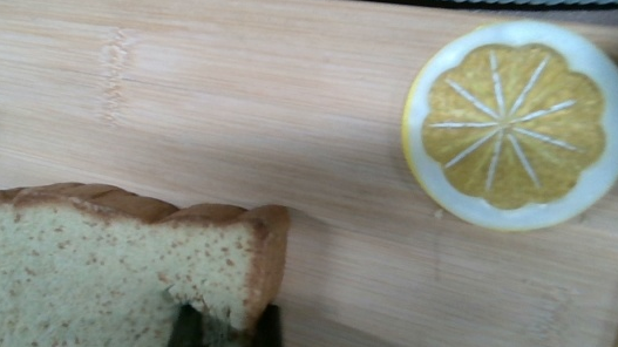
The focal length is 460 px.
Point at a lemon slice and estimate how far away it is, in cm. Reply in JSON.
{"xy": [517, 129], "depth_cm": 12.8}
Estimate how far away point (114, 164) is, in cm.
17.6
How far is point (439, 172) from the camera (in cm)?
13.6
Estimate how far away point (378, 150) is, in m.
0.143
